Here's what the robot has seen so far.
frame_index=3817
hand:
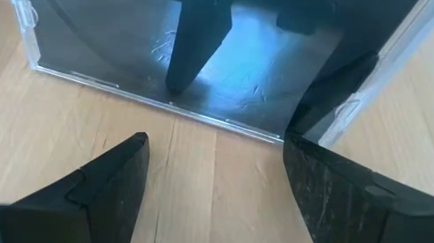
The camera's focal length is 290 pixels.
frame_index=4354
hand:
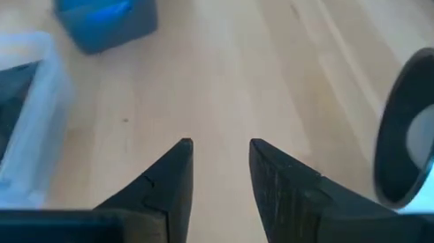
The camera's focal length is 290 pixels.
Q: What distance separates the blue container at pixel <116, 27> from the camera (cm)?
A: around 36.1cm
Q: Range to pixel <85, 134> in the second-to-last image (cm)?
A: around 9.9cm
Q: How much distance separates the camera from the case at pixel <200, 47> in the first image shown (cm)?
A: around 8.9cm
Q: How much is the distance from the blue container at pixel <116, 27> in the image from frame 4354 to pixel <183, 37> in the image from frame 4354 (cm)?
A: around 9.1cm
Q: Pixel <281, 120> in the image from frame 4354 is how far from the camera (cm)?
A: around 32.4cm
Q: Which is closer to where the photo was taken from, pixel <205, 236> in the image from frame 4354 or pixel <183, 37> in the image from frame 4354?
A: pixel <205, 236> in the image from frame 4354
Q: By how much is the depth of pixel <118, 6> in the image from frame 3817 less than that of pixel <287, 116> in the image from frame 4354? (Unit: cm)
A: 24.3cm
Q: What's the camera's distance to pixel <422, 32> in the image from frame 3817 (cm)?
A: around 7.5cm
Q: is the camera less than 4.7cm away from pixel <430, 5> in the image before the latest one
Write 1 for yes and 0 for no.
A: 0
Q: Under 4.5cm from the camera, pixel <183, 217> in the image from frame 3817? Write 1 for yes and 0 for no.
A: 0
